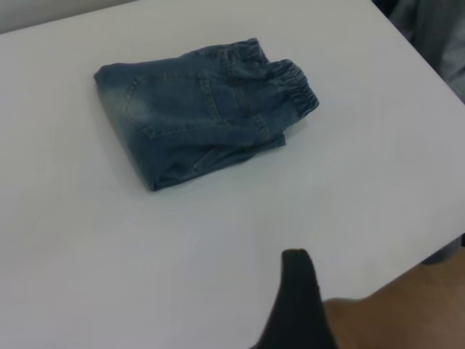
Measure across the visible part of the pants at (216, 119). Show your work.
Physical size ~ 18.1 cm
Opposite edges: (192, 51), (232, 164)
Size in pixels = sqrt((232 - 192)**2 + (164 - 51)**2) = 120 px
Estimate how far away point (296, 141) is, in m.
0.668
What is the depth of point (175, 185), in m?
0.588
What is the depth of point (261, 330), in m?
0.518
